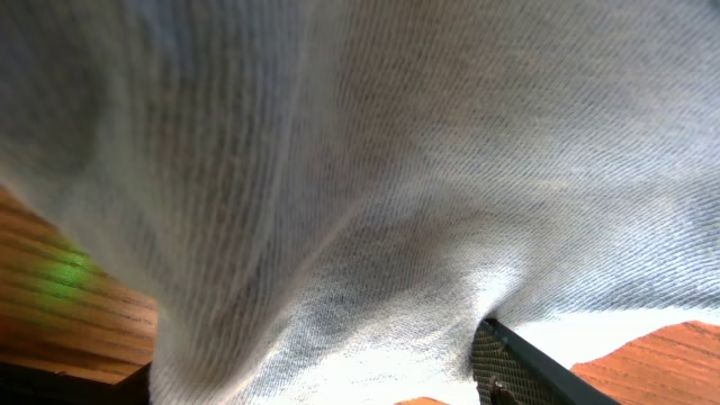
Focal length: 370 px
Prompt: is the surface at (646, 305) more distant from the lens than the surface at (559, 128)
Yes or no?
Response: yes

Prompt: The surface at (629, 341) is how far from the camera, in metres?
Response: 0.090 m from the camera.

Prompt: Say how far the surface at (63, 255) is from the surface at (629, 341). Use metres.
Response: ~0.134 m

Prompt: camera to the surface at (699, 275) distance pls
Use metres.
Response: The camera is 0.071 m from the surface at (699, 275).

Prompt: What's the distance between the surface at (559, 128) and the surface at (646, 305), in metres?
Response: Straight line: 0.053 m.

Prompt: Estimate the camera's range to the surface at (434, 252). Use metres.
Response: The depth is 0.067 m.

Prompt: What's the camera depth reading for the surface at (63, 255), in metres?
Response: The surface at (63, 255) sits about 0.079 m away.

